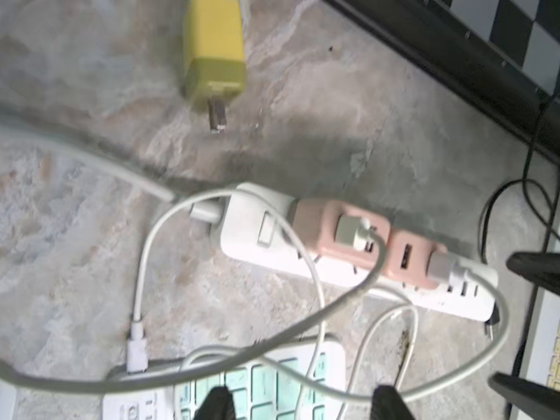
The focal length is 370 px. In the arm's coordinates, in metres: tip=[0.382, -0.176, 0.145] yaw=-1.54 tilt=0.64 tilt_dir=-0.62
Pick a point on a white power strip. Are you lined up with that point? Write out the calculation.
White power strip: at (250, 235)
Going straight down, the gripper lands at: (205, 291)
Offset right in the image ≈ 0.023 m
Offset up in the image ≈ 0.031 m
Image right, in the arm's axes = (cos(yaw), sin(yaw)) = (cos(-1.54), sin(-1.54)) = (0.031, -1.000)
Image up, in the arm's axes = (-sin(yaw), cos(yaw)) = (1.000, 0.031)
Move = offset right × image right + offset up × image up = 0.023 × (0.031, -1.000) + 0.031 × (1.000, 0.031) = (0.032, -0.022) m
New position = tip + move = (0.382, -0.176) + (0.032, -0.022) = (0.414, -0.198) m
Distance to move = √(0.032² + (-0.022)²) = 0.039 m
Lined up (within 0.02 m)? 0.039 ≥ 0.02, so no
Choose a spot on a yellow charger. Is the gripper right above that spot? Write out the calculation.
Yellow charger: at (213, 41)
Going straight down, the gripper lands at: (205, 291)
Offset right in the image ≈ -0.004 m
Offset up in the image ≈ 0.124 m
Image right, in the arm's axes = (cos(yaw), sin(yaw)) = (cos(-1.54), sin(-1.54)) = (0.031, -1.000)
Image up, in the arm's axes = (-sin(yaw), cos(yaw)) = (1.000, 0.031)
Move = offset right × image right + offset up × image up = -0.004 × (0.031, -1.000) + 0.124 × (1.000, 0.031) = (0.124, 0.008) m
New position = tip + move = (0.382, -0.176) + (0.124, 0.008) = (0.506, -0.168) m
Distance to move = √(0.124² + 0.008²) = 0.124 m
Lined up (within 0.02 m)? 0.124 ≥ 0.02, so no
